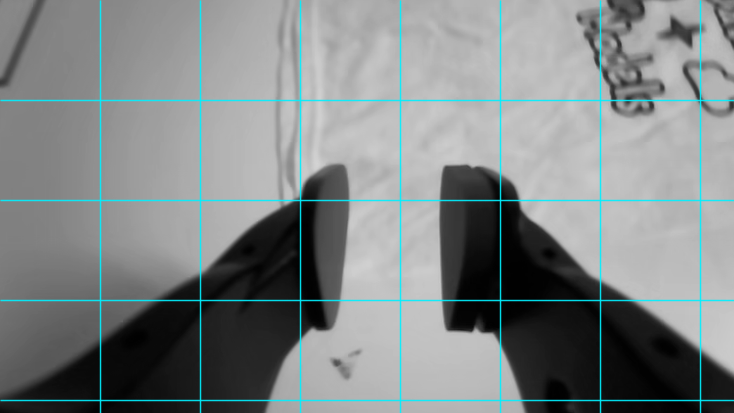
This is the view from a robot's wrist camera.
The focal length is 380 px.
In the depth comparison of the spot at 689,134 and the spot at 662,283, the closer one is the spot at 662,283.
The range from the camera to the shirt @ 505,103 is 26.3 cm.
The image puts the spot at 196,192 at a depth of 28.5 cm.
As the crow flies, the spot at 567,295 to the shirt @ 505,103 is 22.3 cm.
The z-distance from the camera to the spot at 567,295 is 6.7 cm.
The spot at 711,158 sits 21.9 cm from the camera.
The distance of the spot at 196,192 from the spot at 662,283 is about 30.3 cm.
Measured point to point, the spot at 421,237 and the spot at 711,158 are 18.8 cm apart.
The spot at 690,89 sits 24.0 cm from the camera.
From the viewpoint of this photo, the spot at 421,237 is 23.4 cm away.
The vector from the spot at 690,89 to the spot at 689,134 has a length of 3.6 cm.
